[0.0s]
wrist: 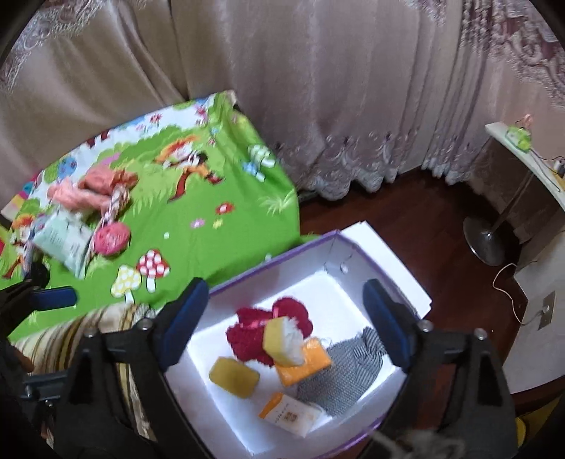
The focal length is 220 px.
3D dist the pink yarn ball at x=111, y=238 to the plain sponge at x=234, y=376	28.8 cm
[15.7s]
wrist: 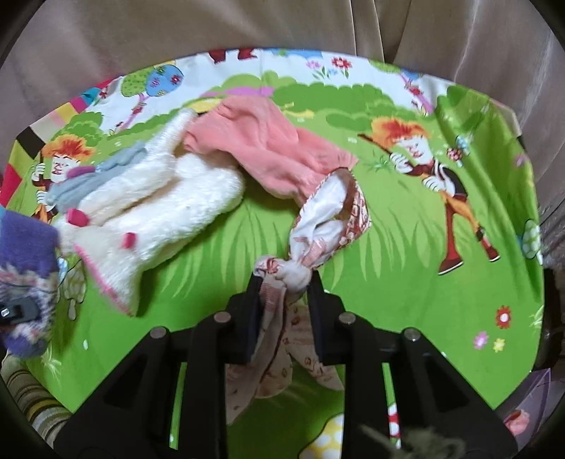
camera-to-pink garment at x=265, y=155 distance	15.5 cm
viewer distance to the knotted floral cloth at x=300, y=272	10.5 cm
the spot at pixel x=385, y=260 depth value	16.8 cm
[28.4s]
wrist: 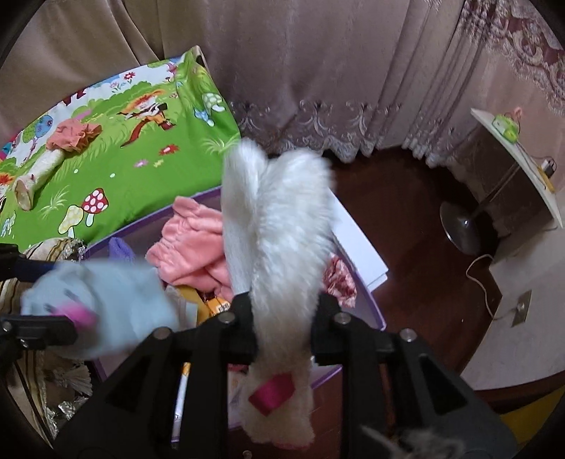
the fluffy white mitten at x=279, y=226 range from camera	7.3 cm
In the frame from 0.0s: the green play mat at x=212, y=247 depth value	30.3 cm
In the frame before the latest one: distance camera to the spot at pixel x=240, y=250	17.3 cm
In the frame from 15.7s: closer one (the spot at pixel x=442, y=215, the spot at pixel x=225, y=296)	the spot at pixel x=225, y=296
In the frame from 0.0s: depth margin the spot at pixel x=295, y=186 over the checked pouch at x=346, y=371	75.3 cm
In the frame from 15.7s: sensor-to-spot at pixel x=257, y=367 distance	8.3 cm
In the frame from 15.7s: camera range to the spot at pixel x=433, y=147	26.7 cm
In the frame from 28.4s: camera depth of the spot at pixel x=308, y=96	77.1 cm
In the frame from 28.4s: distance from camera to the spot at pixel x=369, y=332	6.4 cm
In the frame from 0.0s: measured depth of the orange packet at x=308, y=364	25.0 cm
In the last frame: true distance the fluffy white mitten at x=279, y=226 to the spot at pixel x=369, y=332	4.9 cm
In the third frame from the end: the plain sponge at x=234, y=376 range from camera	24.5 cm
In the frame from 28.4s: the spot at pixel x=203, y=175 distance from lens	28.5 cm
